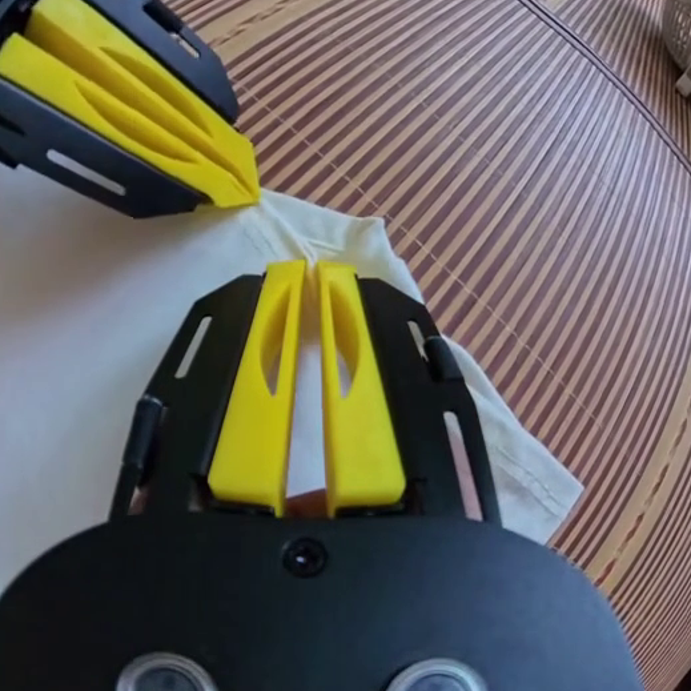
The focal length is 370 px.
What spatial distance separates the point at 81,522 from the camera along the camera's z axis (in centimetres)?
23.0

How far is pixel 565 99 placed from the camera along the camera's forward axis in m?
0.349

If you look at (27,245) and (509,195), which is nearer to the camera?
(27,245)

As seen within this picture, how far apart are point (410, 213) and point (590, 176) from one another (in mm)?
238

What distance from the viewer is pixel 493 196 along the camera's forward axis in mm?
310

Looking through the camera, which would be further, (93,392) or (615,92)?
(615,92)

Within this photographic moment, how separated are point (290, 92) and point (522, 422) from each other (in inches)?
13.73

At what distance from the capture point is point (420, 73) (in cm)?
30.9

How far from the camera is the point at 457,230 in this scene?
11.77 inches

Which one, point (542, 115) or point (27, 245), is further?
point (542, 115)

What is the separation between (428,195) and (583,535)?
350mm

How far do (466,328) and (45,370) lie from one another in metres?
0.332

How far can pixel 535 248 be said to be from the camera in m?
0.314

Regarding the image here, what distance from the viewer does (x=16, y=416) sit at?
0.226 metres

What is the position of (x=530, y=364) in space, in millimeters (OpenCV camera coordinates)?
(157, 20, 302)

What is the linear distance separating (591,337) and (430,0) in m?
0.430

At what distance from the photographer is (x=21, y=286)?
0.227 m

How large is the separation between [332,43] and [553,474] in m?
0.446

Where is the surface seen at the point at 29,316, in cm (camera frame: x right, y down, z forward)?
(-24.7, -1.1, 22.9)

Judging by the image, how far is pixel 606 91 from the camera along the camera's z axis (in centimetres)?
37.3

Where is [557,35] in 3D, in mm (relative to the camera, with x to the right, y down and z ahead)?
(325, -418, 368)

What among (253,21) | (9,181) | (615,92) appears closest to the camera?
(9,181)

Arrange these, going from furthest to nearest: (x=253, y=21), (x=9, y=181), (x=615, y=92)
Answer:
(x=615, y=92)
(x=253, y=21)
(x=9, y=181)
